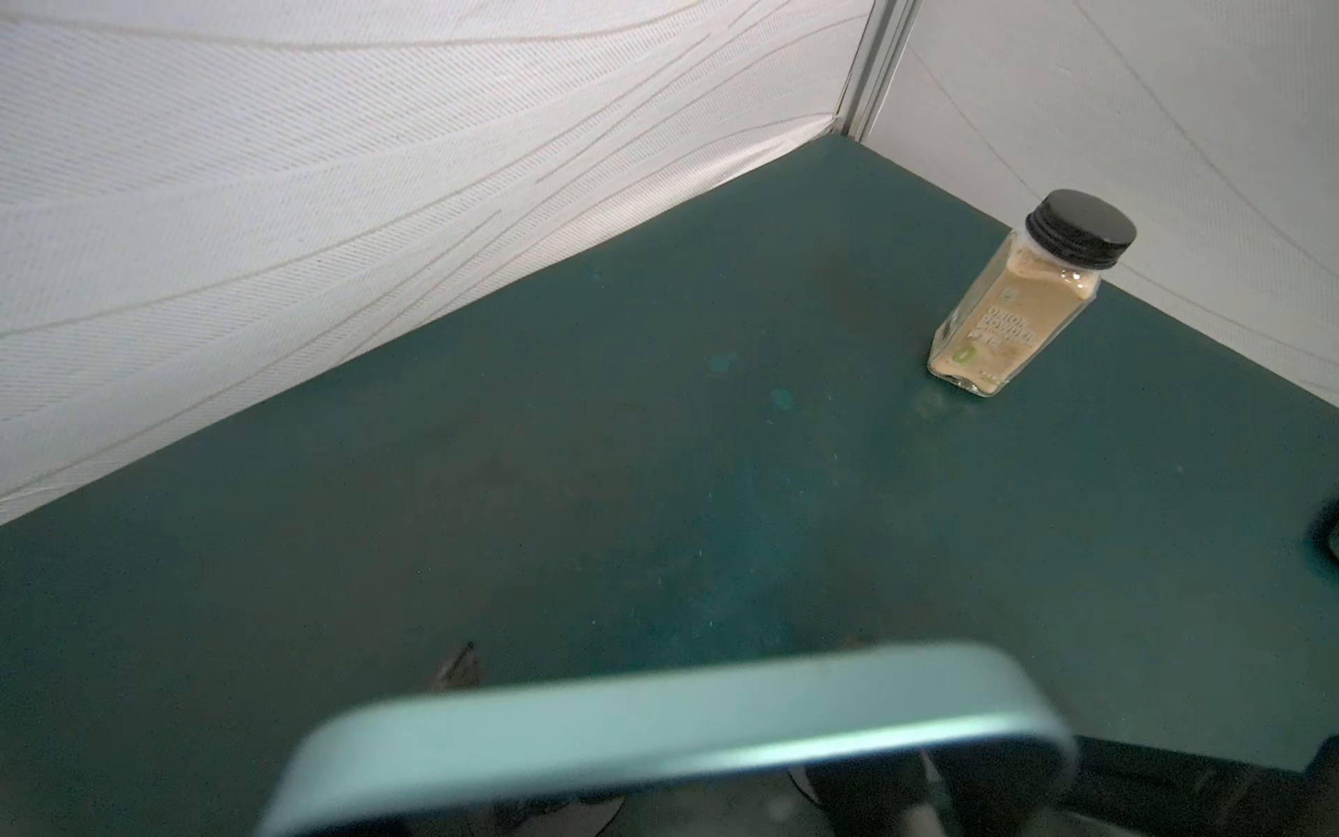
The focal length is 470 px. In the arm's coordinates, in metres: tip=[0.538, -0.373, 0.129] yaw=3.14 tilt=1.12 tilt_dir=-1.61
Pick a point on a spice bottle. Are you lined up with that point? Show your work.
Spice bottle: at (1039, 280)
Going straight down, the gripper lands at: (635, 730)
Gap right in the picture ≈ 0.198 m
Gap up in the picture ≈ 0.171 m
Picture right, in the arm's axes = (cos(yaw), sin(yaw)) = (cos(3.14), sin(3.14)) = (-1.000, 0.002)
Picture up, in the arm's axes = (-sin(yaw), cos(yaw)) = (-0.002, -1.000)
Move = gap right × picture right + gap up × picture up = 0.198 × (-1.000, 0.002) + 0.171 × (-0.002, -1.000) = (-0.198, -0.171) m
New position = tip + move = (0.538, -0.373) + (-0.198, -0.171) = (0.340, -0.544) m
Length of the move = √((-0.198)² + (-0.171)²) = 0.262 m
Lined up (within 0.02 m)? 0.262 ≥ 0.02, so no
